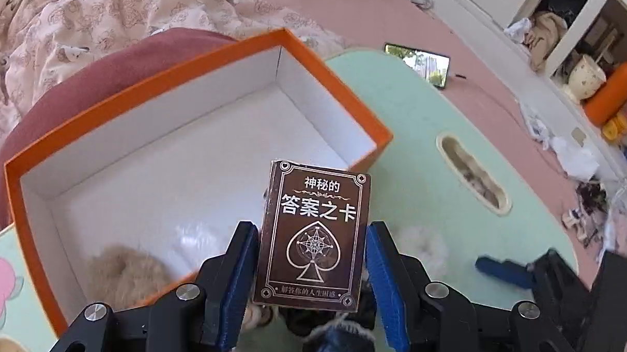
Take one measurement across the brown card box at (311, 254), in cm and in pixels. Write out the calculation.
Physical size ≈ 5.2 cm
Endpoints: (305, 308), (322, 167)
Size in pixels = sqrt((322 - 305)^2 + (308 - 167)^2) = 142 px
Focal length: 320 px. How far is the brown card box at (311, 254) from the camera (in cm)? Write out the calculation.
Depth = focal length * physical size / size in pixels = 320 * 5.2 / 142 = 11.7 cm
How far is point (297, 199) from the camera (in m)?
0.113
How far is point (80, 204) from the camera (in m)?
0.198
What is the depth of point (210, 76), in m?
0.233
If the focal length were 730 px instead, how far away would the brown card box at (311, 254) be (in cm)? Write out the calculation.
Depth = focal length * physical size / size in pixels = 730 * 5.2 / 142 = 26.7 cm
